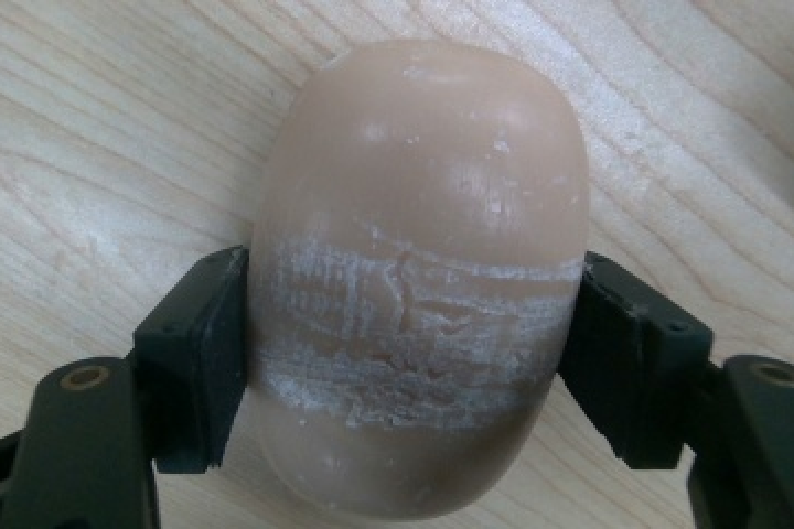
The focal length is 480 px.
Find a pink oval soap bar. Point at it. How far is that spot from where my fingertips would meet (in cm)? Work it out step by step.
Where the fingertips would meet: at (411, 301), depth ≈ 11.2 cm
Pink oval soap bar: at (417, 245), depth ≈ 6.7 cm
Ahead = object depth - fingertip depth = 6.7 - 11.2 = -4.5 cm
Right of the fingertips ≈ -0.3 cm
Down from the fingertips ≈ -1.1 cm
Distance = √(ahead² + right² + down²) = √((-4.5)² + (-0.3)² + (-1.1)²) = 4.6 cm
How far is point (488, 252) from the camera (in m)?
0.068
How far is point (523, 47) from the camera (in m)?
0.086
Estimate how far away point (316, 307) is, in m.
0.071
